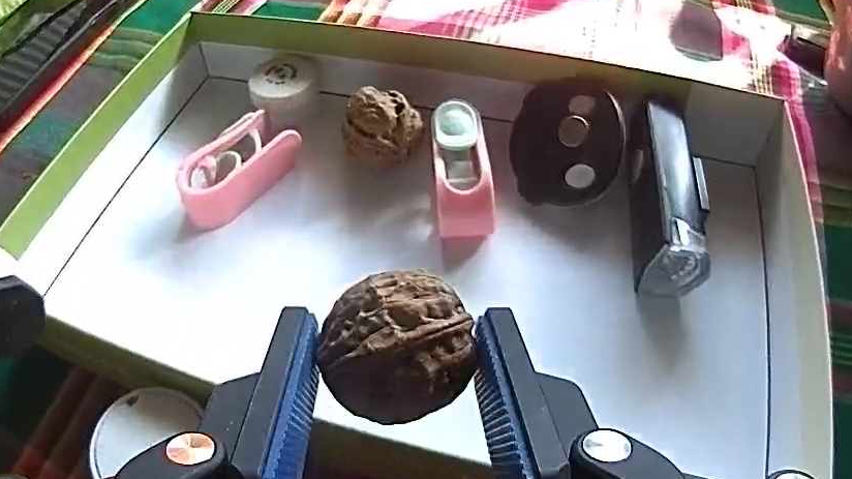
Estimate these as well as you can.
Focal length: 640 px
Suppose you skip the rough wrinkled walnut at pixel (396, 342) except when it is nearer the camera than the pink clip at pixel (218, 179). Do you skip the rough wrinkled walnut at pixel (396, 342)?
no
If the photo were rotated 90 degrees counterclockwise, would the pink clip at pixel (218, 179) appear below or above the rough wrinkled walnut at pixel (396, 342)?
below
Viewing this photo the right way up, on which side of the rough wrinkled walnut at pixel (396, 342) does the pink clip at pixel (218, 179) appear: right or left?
left
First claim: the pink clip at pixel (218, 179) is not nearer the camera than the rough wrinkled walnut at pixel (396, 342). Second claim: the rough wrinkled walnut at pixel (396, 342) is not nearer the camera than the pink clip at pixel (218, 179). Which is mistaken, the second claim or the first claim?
the second claim
